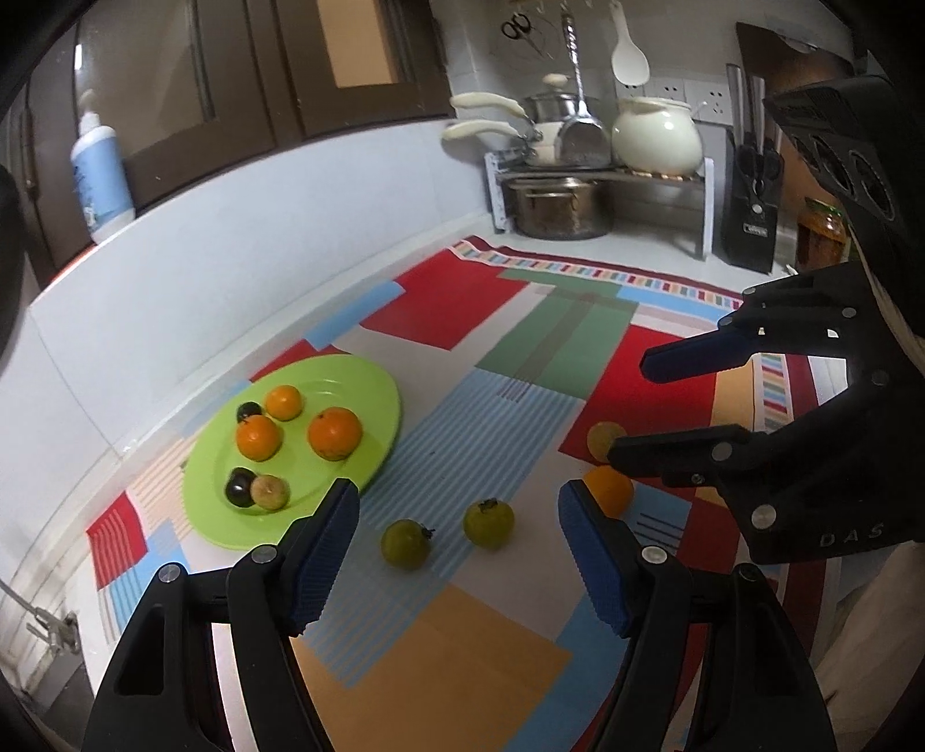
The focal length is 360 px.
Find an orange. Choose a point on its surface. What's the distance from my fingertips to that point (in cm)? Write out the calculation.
Where the fingertips would meet: pixel (457, 484), depth ~ 13.1 cm
Orange: pixel (335, 432), depth ~ 23.9 cm
Ahead = object depth - fingertip depth = 23.9 - 13.1 = 10.8 cm
Right of the fingertips ~ -8.7 cm
Down from the fingertips ~ -0.7 cm
Distance = sqrt(ahead**2 + right**2 + down**2) = sqrt(10.8**2 + (-8.7)**2 + (-0.7)**2) = 13.9 cm
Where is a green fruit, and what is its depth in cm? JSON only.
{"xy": [489, 520], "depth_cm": 17.7}
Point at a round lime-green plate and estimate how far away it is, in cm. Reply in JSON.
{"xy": [351, 382], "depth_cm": 31.7}
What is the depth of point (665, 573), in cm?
6.2
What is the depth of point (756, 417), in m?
0.208
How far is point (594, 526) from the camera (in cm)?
8.4
